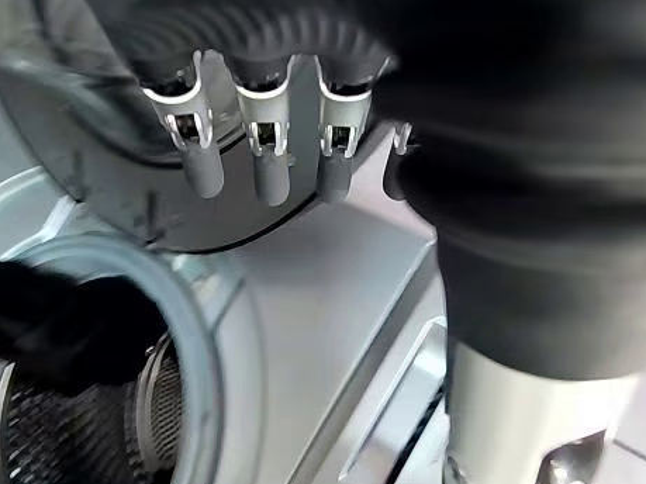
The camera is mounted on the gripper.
(1) Which object, the spot at (301, 17) or the spot at (171, 161), has more distance to the camera?
Solution: In this photo, of the spot at (301, 17) and the spot at (171, 161), the more distant one is the spot at (171, 161).
(2) Which object, the spot at (370, 55) or the spot at (442, 131), has more distance to the camera?
Solution: In this photo, of the spot at (370, 55) and the spot at (442, 131), the more distant one is the spot at (370, 55).
(3) Which object, the spot at (382, 59) or the spot at (100, 241), has more distance to the camera?
Solution: In this photo, of the spot at (382, 59) and the spot at (100, 241), the more distant one is the spot at (100, 241).
(4) What's the depth to the spot at (508, 214) (cm)?
Solution: The depth of the spot at (508, 214) is 6.1 cm.
(5) Next, the distance between the spot at (442, 131) and the spot at (100, 241). Report lengths in cm.
Solution: In the real scene, the spot at (442, 131) and the spot at (100, 241) are separated by 42.8 cm, point to point.
(6) Distance, the spot at (508, 214) to the spot at (382, 59) (cm)?
Solution: The Euclidean distance from the spot at (508, 214) to the spot at (382, 59) measures 4.6 cm.
